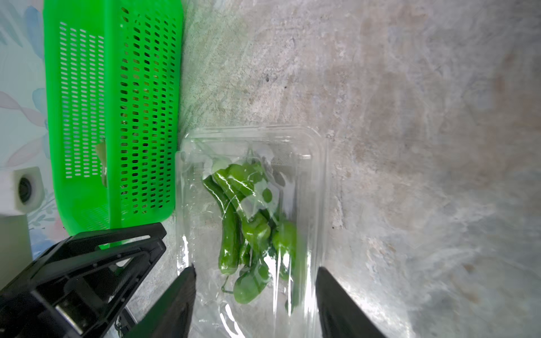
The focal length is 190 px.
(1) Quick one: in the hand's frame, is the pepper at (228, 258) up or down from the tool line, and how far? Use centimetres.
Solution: down 5.8
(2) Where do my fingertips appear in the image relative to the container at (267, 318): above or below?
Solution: Above
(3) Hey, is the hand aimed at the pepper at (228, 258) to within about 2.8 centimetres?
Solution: No
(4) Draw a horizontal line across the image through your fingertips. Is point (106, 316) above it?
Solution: No
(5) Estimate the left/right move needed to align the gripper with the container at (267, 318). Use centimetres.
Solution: right 0.9
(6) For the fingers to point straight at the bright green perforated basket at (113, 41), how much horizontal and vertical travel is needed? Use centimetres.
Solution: left 14.4 / up 10.9
